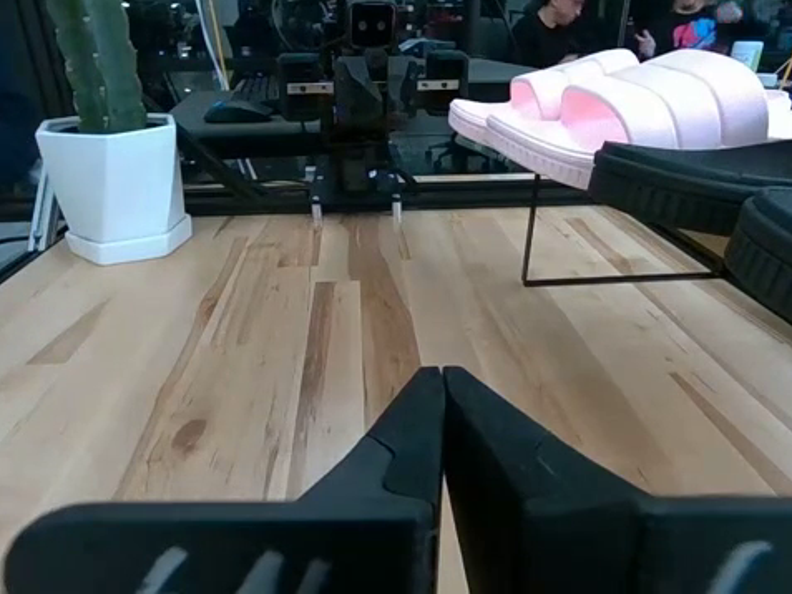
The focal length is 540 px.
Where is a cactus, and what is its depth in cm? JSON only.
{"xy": [95, 45], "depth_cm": 51.6}
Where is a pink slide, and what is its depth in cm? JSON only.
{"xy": [538, 87], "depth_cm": 28.0}
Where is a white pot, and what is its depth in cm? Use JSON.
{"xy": [113, 176], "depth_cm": 53.5}
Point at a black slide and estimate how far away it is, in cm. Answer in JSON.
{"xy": [681, 188], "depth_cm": 20.7}
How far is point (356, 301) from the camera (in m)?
0.500
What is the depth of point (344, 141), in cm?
70.9
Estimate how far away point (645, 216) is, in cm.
21.9
